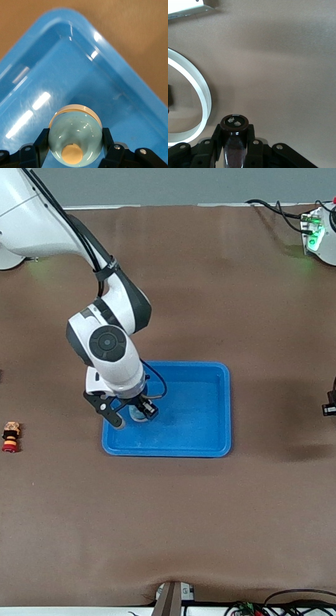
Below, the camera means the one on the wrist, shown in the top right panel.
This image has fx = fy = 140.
farther item, the spot at 175,12 vs the spot at 256,110: the spot at 256,110
the dark brown cylindrical capacitor seen at 234,135 z distance from camera: 12.6cm
camera depth of the spot at 288,116: 21.8cm
the spot at 194,70 depth (from camera): 17.6cm
Euclidean the spot at 318,10–the dark brown cylindrical capacitor seen at 234,135: 16.3cm
